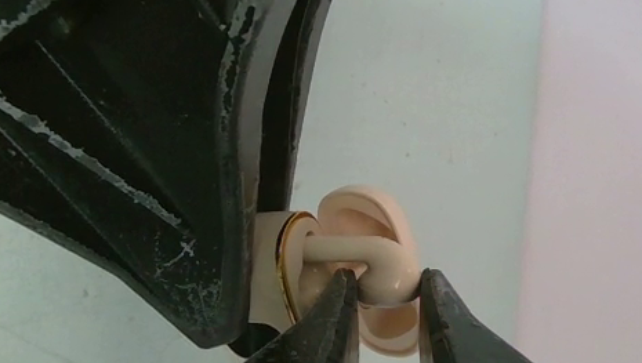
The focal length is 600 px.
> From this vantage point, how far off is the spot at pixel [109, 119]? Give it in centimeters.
Approximately 10.9 cm.
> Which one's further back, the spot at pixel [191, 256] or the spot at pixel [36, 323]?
The more distant is the spot at pixel [36, 323].
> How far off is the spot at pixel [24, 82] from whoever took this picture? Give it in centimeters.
It's about 10.2 cm away.
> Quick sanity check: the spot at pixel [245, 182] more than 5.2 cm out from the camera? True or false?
True
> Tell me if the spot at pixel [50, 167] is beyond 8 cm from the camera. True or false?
True
